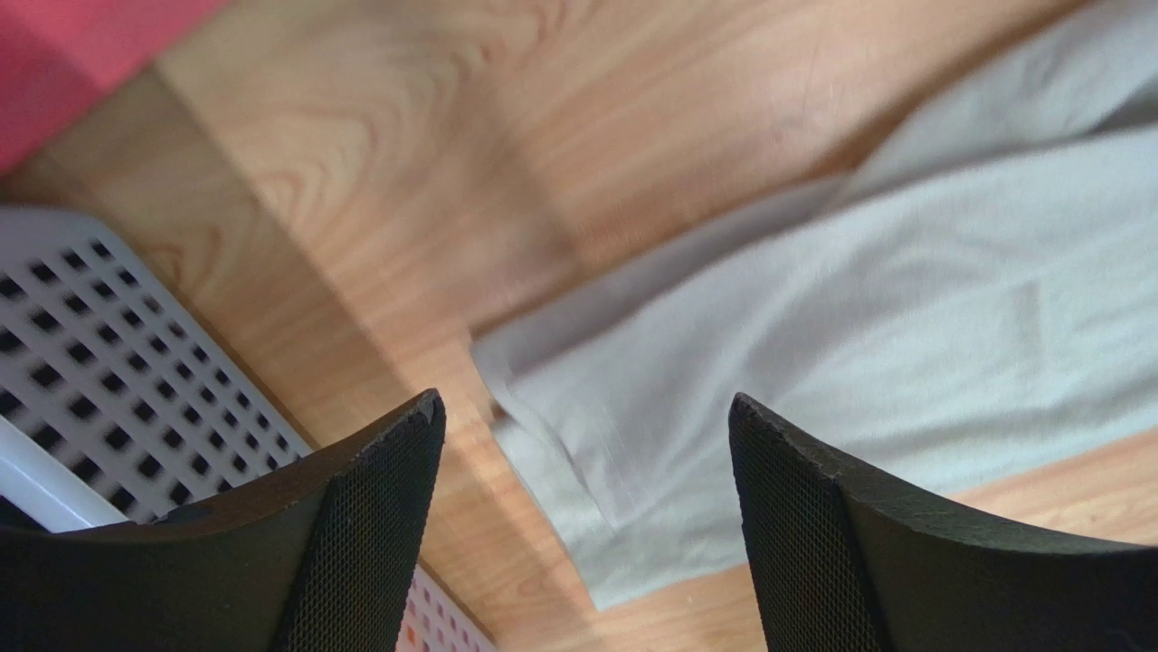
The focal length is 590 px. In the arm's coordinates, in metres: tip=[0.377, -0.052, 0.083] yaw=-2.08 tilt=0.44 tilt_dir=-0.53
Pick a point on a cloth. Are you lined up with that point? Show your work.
Cloth: at (918, 300)
Where the gripper would land: (584, 299)
Offset right in the picture ≈ 0.125 m
Offset up in the picture ≈ 0.000 m
Picture right, in the arm's axes = (cos(yaw), sin(yaw)) = (cos(-2.08), sin(-2.08)) = (-0.487, -0.873)
Picture up, in the arm's axes = (-sin(yaw), cos(yaw)) = (0.873, -0.487)
Move = offset right * picture right + offset up * picture up = 0.125 * (-0.487, -0.873) + 0.000 * (0.873, -0.487) = (-0.061, -0.109) m
New position = tip + move = (0.377, -0.052) + (-0.061, -0.109) = (0.316, -0.161) m
Distance to move = sqrt((-0.061)^2 + (-0.109)^2) = 0.125 m
Lined up (within 0.02 m)? 0.125 >= 0.02, so no
